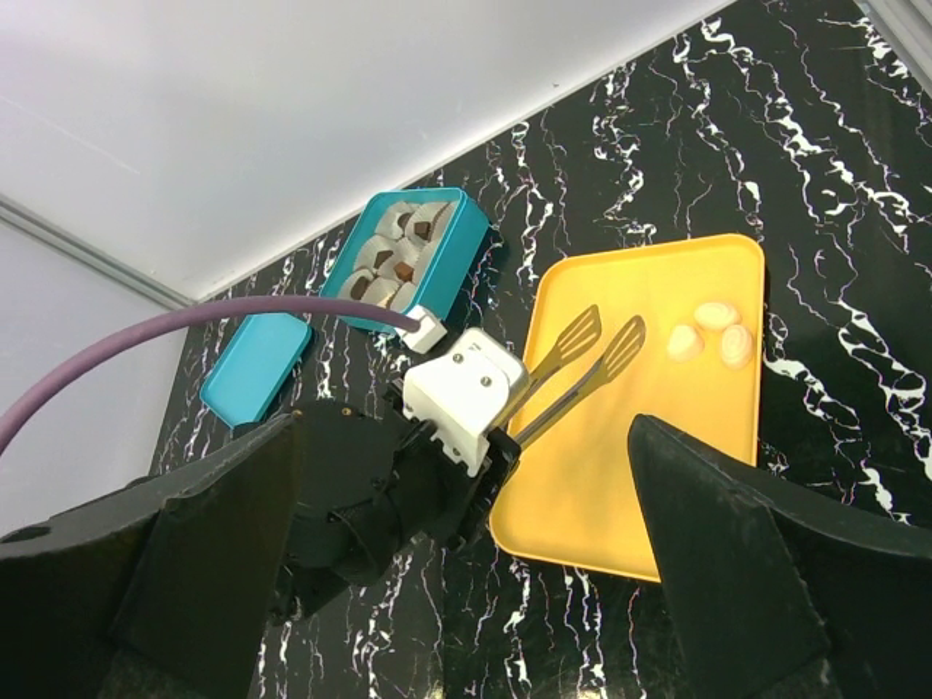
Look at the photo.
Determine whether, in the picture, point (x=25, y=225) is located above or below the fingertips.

above

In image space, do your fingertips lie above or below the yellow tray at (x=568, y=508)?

above

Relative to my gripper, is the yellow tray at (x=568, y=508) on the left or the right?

right

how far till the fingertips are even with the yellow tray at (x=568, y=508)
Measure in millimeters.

135

